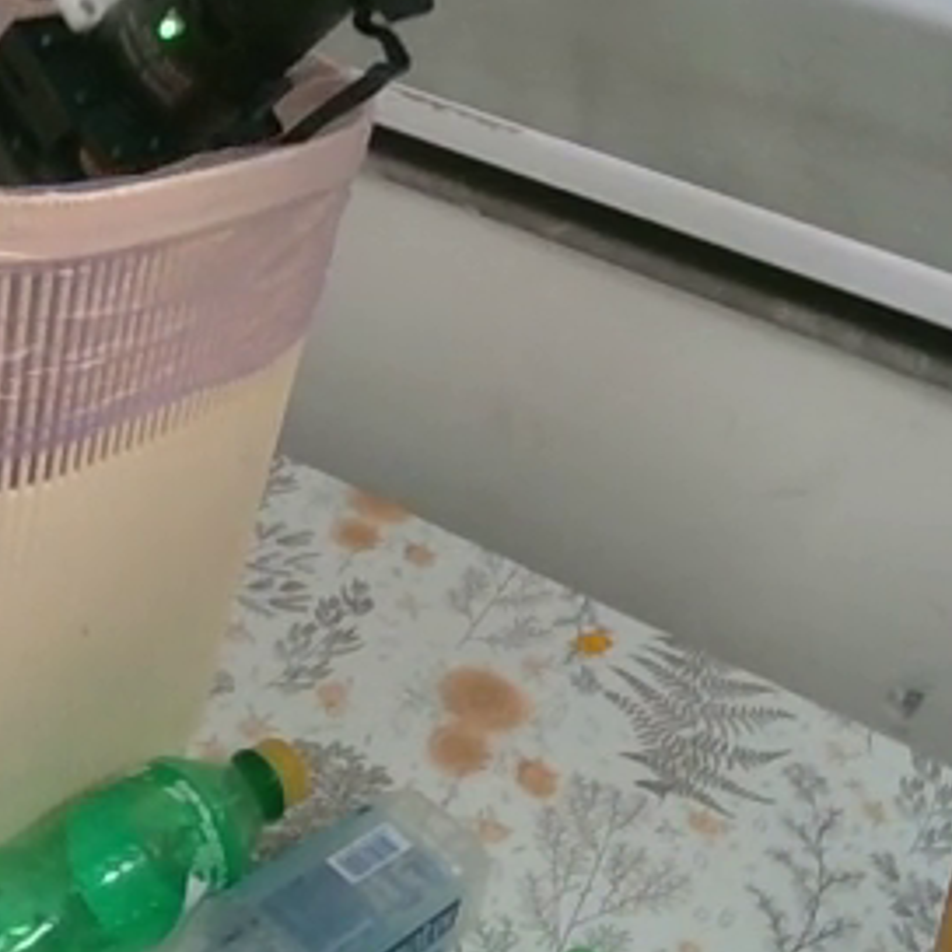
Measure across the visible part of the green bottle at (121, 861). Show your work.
Real size ≈ 6.1 cm
Edges: (81, 794), (166, 935)
Size in the image = √((166 - 81)² + (935 - 794)²) = 165 px
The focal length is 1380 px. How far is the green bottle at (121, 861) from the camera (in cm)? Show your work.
Depth = focal length × real size / size in the image = 1380 × 6.1 / 165 = 51.0 cm
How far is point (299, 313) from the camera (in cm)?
49.8
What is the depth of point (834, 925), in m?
0.608
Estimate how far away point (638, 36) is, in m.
0.778
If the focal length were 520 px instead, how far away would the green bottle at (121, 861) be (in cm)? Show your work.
Depth = focal length × real size / size in the image = 520 × 6.1 / 165 = 19.2 cm
